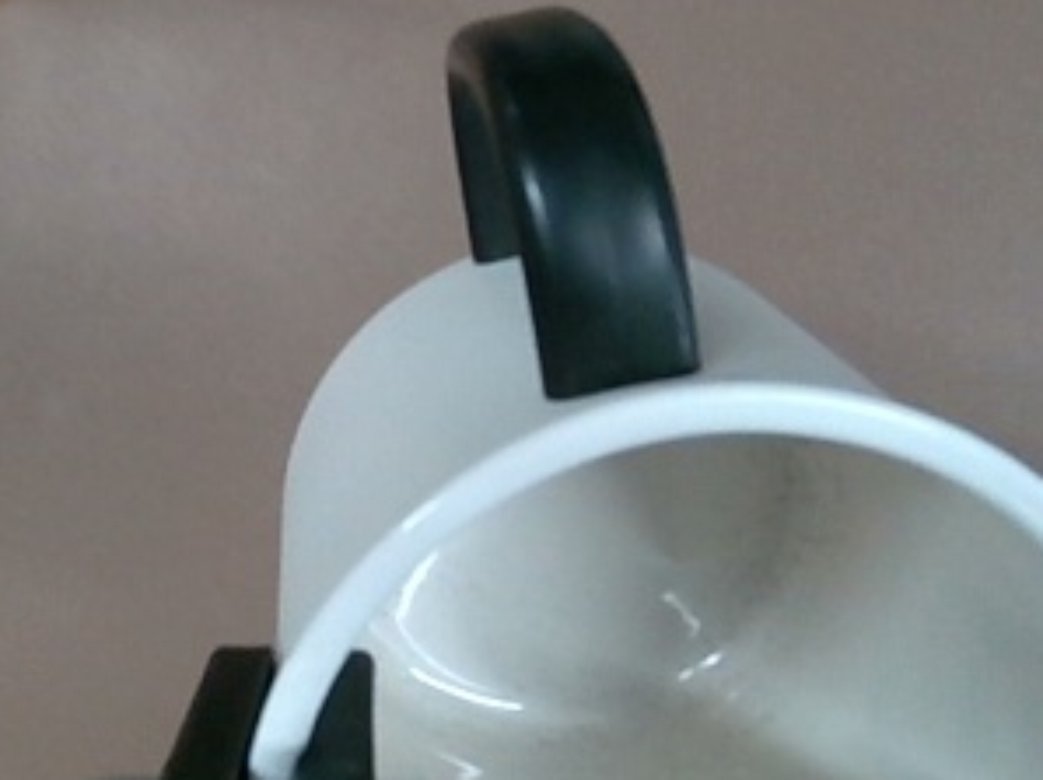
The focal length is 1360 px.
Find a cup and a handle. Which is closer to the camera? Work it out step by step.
Cup: at (680, 589), depth ≈ 20.5 cm
Handle: at (561, 169), depth ≈ 13.0 cm
Compare the depths: 13.0 < 20.5
Answer: handle
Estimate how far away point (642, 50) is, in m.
0.458
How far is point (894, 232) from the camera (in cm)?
44.5
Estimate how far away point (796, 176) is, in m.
0.449
